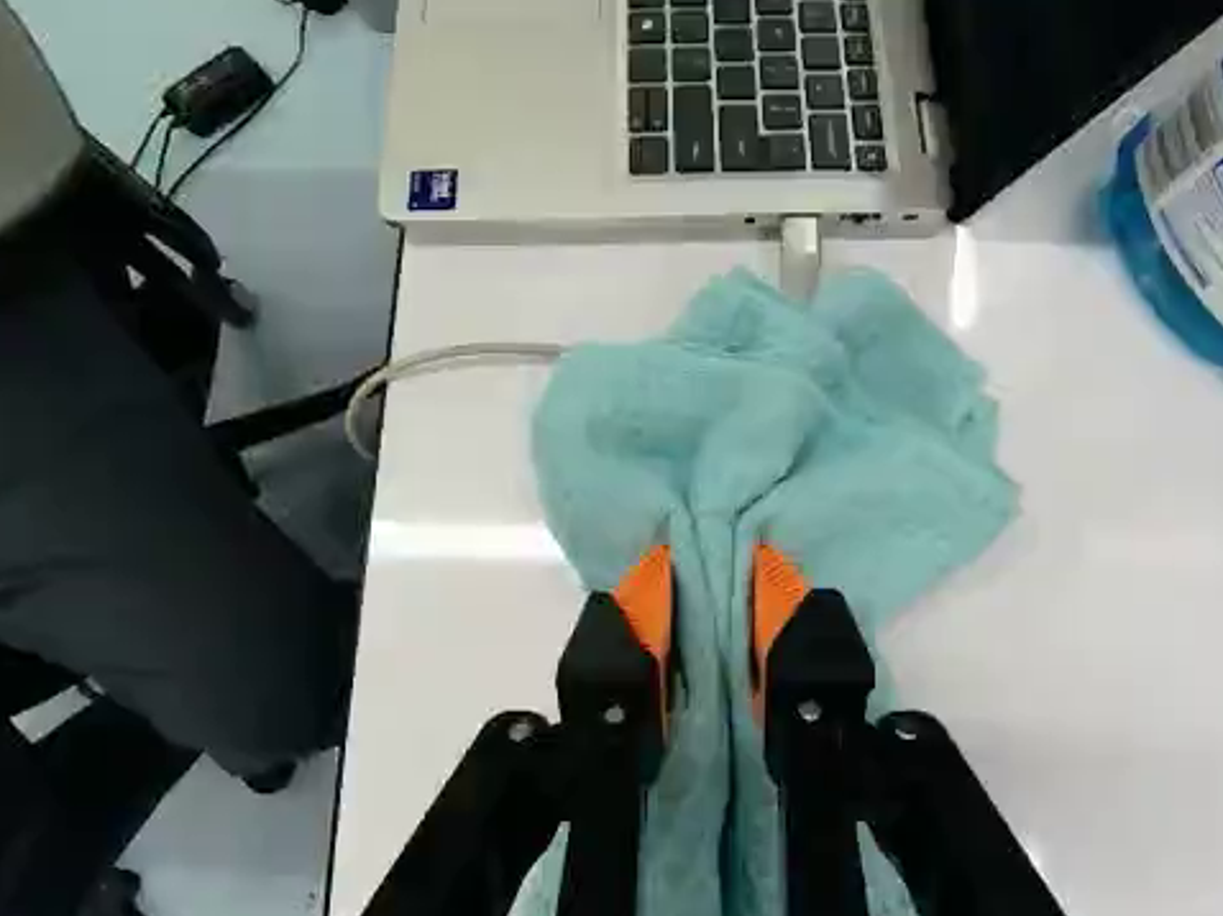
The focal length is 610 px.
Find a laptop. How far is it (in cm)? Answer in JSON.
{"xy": [661, 26], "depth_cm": 25.3}
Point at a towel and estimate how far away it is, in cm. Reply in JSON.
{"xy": [825, 428], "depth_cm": 19.4}
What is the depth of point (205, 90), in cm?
109.5
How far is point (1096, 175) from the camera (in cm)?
26.0
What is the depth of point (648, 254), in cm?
24.4
